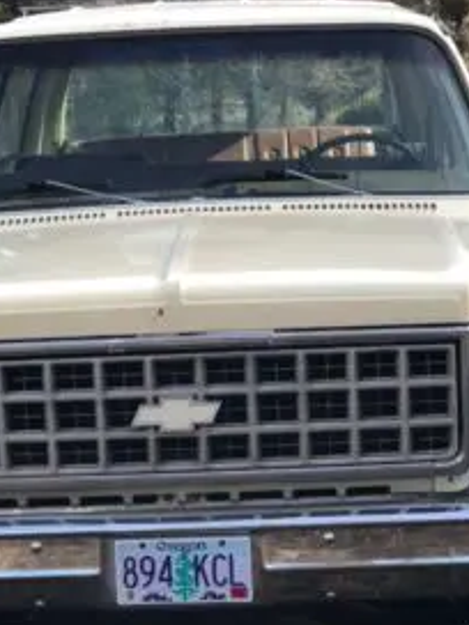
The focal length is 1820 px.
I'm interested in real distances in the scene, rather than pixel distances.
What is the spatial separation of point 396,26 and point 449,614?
2.12 meters

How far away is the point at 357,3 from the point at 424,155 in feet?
2.93

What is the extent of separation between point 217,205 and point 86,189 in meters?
0.46

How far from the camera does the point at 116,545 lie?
432 centimetres

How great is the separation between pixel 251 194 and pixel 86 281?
1.26 m

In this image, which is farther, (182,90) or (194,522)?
(182,90)

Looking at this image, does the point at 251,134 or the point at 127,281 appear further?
the point at 251,134

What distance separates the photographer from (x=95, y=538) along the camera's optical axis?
432 centimetres

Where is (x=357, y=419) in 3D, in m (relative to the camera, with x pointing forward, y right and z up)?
(4.34, 0.29, -0.25)

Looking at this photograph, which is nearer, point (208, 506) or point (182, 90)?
point (208, 506)

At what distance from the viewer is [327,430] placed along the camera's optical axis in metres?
4.36

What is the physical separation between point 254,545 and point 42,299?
77cm

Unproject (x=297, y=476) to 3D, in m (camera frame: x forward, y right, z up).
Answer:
(4.37, 0.15, -0.39)

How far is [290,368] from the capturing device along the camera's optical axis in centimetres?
435

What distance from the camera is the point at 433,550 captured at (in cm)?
433

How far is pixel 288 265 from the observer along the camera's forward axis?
4.55m

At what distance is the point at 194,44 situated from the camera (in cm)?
599

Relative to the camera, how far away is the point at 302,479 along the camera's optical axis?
437 cm

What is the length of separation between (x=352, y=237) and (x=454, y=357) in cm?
67

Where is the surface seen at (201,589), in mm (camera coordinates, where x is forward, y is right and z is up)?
(4324, -79, -658)

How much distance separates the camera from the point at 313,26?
5.98 m
